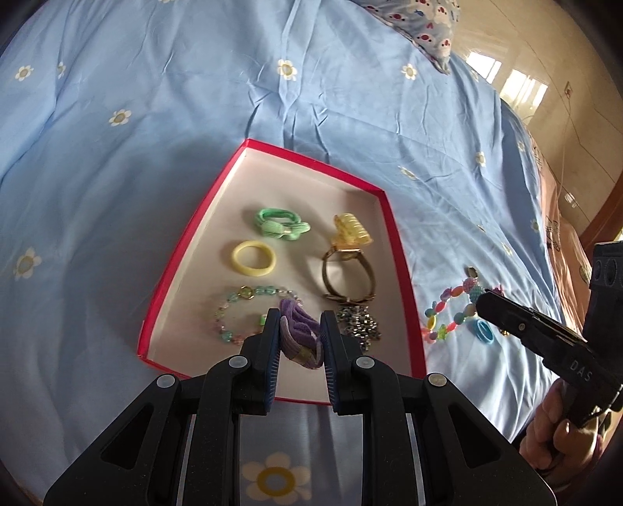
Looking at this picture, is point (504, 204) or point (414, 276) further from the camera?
point (504, 204)

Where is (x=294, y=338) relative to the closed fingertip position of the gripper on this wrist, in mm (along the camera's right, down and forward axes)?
(-3, 6, -17)

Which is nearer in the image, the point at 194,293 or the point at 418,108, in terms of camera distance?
the point at 194,293

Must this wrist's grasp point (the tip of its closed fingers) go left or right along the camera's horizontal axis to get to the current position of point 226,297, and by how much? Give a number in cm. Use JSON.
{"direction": "left", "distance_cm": 5.6}

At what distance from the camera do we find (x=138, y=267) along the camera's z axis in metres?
0.17

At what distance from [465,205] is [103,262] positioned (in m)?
0.67

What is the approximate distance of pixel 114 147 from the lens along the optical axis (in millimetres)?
255

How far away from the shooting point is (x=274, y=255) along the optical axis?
21.3cm

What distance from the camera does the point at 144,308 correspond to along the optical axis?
15.4 centimetres

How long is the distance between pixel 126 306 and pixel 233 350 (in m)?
0.09

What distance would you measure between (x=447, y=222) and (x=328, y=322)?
0.36 m

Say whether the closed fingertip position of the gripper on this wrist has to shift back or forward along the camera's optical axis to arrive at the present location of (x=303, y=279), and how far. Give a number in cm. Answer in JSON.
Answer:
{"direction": "forward", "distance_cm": 8.4}

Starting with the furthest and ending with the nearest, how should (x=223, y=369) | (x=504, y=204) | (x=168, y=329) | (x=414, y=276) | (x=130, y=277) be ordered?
(x=504, y=204), (x=414, y=276), (x=130, y=277), (x=168, y=329), (x=223, y=369)

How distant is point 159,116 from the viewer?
1.045ft

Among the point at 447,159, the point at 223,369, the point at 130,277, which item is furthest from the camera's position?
the point at 447,159

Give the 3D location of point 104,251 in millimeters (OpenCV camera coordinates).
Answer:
(-187, -5, 172)

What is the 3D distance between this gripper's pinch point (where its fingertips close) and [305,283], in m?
0.08

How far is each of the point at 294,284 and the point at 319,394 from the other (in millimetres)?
95

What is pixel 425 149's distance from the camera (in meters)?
0.49

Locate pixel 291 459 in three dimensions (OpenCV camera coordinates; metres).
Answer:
(-0.006, 0.139, 0.121)

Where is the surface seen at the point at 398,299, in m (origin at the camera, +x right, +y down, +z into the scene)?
(0.100, 0.044, 0.230)

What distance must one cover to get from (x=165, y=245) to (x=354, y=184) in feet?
0.85

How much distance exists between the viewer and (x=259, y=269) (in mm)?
200

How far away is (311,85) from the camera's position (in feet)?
1.27

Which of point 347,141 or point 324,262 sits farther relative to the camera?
point 347,141

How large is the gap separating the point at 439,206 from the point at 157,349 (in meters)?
0.48

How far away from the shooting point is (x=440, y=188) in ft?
1.51
